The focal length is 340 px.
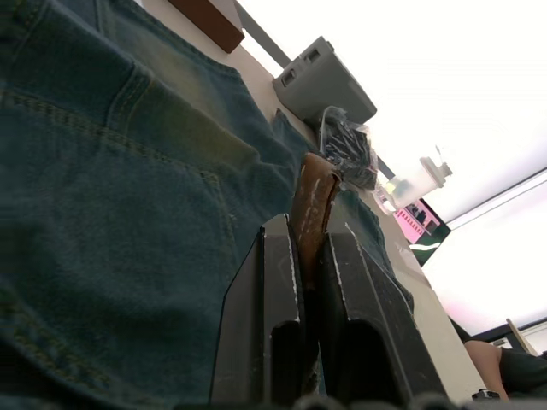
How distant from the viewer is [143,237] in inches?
6.91

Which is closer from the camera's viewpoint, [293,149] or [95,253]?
[95,253]

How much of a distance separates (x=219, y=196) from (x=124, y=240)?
0.093m

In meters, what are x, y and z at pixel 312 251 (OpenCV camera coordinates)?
(0.009, 0.011, 0.077)

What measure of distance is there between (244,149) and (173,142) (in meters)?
0.076

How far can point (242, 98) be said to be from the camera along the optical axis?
382mm

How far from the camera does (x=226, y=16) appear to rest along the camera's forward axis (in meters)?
0.440

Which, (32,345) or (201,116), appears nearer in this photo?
(32,345)

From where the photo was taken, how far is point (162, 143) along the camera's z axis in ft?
0.742

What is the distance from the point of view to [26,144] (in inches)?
5.97

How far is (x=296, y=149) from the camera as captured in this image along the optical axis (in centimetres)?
44.0

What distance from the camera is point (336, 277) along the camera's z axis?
66mm

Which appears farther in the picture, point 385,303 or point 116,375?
point 116,375

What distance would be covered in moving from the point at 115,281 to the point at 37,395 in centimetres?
5.0

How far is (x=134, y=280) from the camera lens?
0.155m

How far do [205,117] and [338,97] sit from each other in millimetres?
372

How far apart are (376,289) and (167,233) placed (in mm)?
149

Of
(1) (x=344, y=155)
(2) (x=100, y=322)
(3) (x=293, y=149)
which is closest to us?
(2) (x=100, y=322)

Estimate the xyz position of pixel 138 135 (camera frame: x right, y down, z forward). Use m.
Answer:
(-0.085, -0.043, 0.212)

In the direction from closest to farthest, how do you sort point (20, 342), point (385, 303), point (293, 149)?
1. point (385, 303)
2. point (20, 342)
3. point (293, 149)

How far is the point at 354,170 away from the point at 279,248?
1.764 ft

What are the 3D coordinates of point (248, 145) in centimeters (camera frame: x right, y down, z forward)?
(-2.2, -5.3, 30.5)

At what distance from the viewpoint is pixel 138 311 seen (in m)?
0.147
